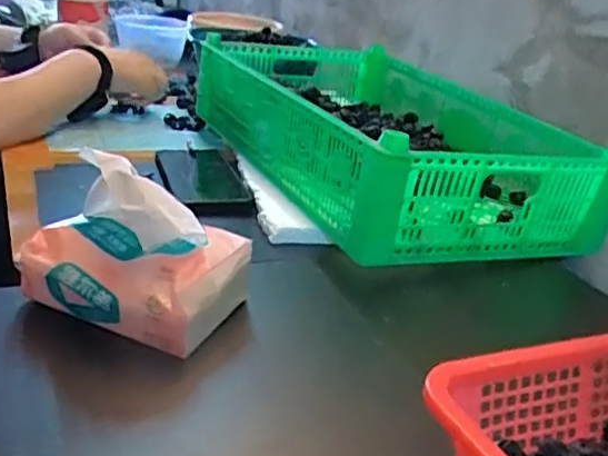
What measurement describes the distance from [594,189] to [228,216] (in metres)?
0.351

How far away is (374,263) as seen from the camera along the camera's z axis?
0.573 meters

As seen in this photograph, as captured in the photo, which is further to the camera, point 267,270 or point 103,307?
point 267,270

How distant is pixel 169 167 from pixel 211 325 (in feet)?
1.263

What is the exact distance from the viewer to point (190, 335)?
0.431m

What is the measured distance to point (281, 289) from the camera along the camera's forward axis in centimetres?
53.2

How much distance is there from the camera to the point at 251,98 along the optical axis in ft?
2.358

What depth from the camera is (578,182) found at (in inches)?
24.64

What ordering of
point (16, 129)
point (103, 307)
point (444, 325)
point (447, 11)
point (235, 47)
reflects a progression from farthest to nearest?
1. point (447, 11)
2. point (235, 47)
3. point (16, 129)
4. point (444, 325)
5. point (103, 307)

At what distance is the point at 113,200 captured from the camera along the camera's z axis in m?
0.460

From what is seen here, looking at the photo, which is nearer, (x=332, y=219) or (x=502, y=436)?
(x=502, y=436)

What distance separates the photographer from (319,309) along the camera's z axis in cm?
51.7

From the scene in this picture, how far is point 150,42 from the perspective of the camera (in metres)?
1.224

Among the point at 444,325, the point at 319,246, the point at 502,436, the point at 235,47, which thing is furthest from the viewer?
the point at 235,47

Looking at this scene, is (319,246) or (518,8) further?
(518,8)

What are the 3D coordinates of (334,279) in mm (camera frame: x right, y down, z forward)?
(25, 43, 560)

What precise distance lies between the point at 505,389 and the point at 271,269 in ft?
0.818

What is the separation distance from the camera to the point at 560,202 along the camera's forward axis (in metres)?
0.630

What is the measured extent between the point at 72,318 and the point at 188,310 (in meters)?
0.089

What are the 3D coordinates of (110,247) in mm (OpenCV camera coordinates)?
(-133, 13, 452)

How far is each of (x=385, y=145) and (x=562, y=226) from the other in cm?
23.2

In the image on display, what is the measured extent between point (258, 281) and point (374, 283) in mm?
107

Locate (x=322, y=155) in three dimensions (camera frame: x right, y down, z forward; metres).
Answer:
(0.018, -0.069, 0.627)
